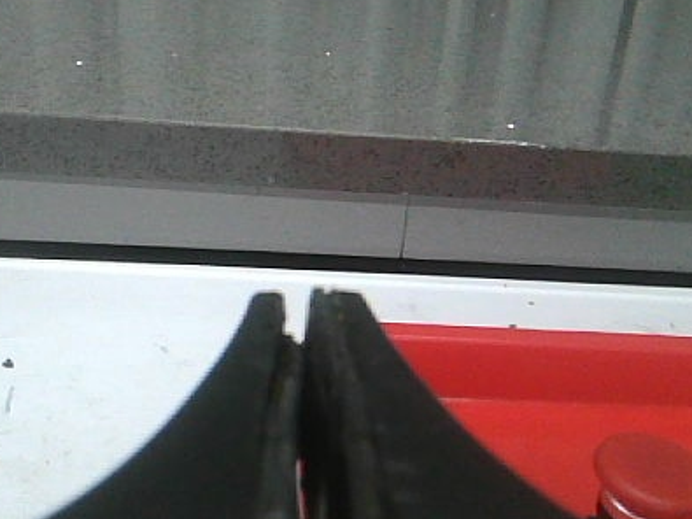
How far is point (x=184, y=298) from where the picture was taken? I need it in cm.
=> 51.2 centimetres.
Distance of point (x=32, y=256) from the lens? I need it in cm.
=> 54.1 centimetres.
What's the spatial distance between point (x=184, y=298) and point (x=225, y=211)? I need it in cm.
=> 6.4 centimetres.
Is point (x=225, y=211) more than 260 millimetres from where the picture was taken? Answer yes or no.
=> Yes.
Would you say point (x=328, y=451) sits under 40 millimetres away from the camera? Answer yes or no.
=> No.
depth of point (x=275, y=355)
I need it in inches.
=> 4.0 inches.
